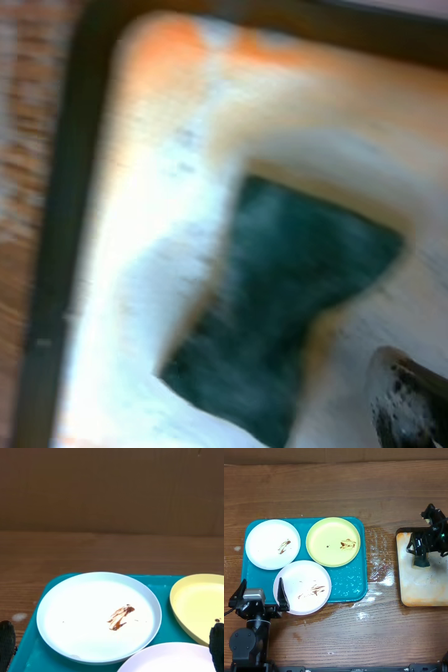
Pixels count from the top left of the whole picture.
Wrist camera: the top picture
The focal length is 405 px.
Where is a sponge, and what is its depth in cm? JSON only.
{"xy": [289, 305], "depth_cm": 13.9}
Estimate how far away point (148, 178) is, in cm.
15.4
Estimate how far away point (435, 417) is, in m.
0.07
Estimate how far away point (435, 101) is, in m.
0.12
